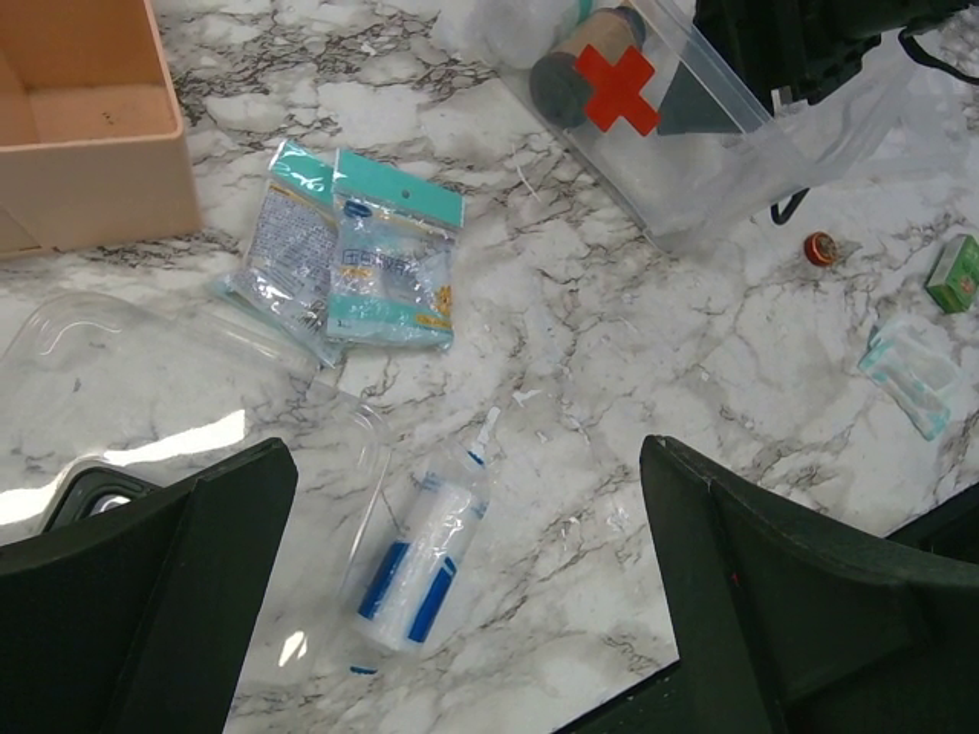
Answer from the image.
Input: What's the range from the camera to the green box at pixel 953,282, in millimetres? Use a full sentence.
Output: The camera is separated from the green box at pixel 953,282 by 473 millimetres.
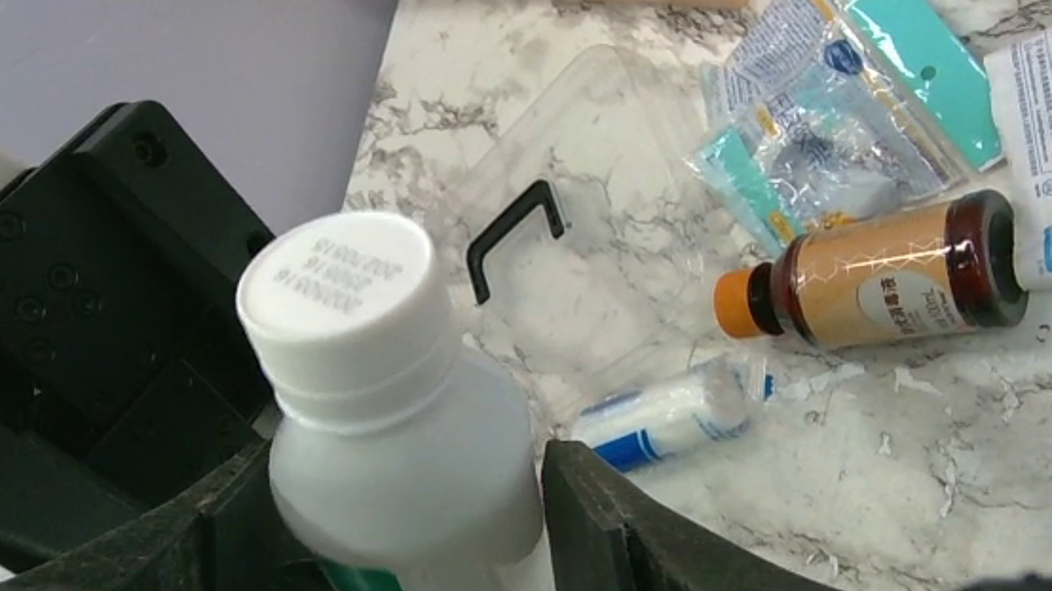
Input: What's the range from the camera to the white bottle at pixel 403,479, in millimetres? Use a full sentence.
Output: The camera is separated from the white bottle at pixel 403,479 by 117 millimetres.
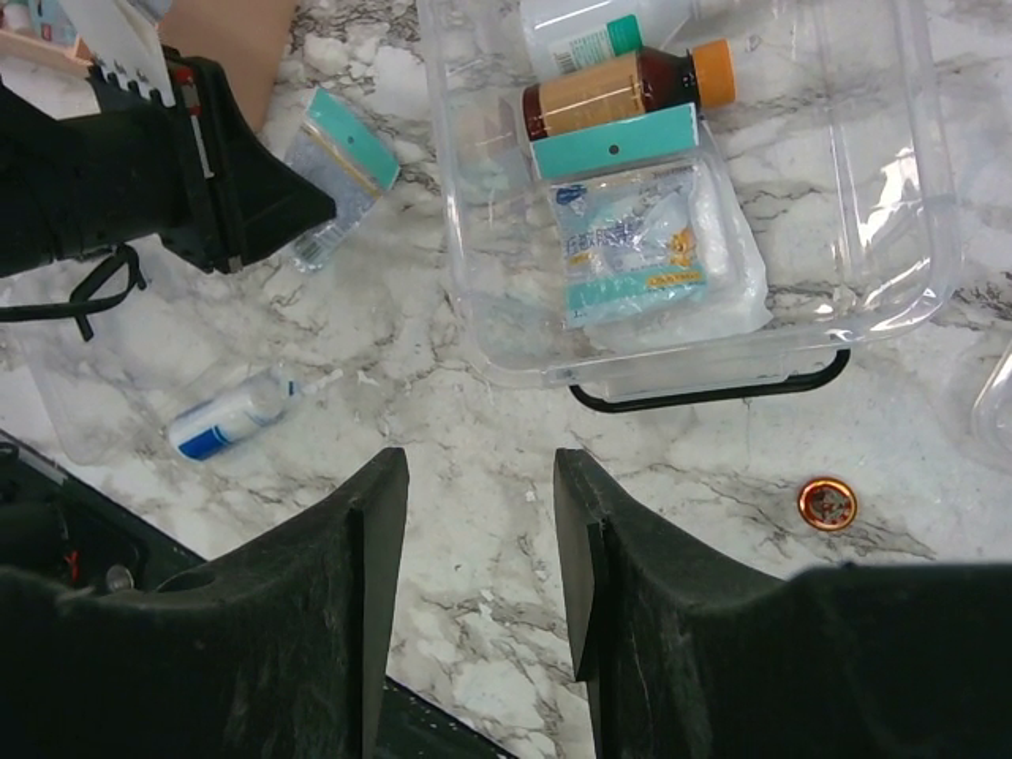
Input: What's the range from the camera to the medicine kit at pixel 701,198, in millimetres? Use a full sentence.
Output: The camera is separated from the medicine kit at pixel 701,198 by 301 millimetres.
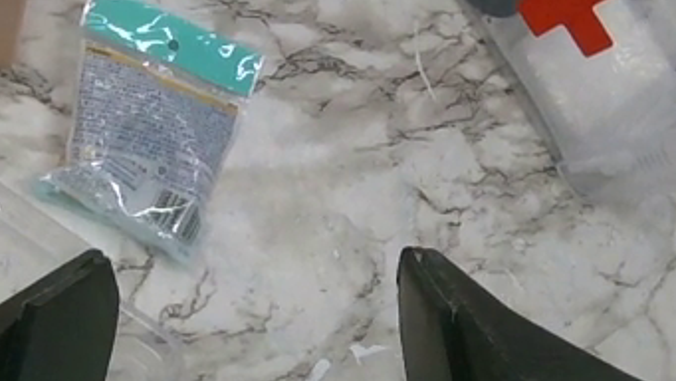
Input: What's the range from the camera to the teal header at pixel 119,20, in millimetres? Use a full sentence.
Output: The camera is separated from the teal header at pixel 119,20 by 309 millimetres.
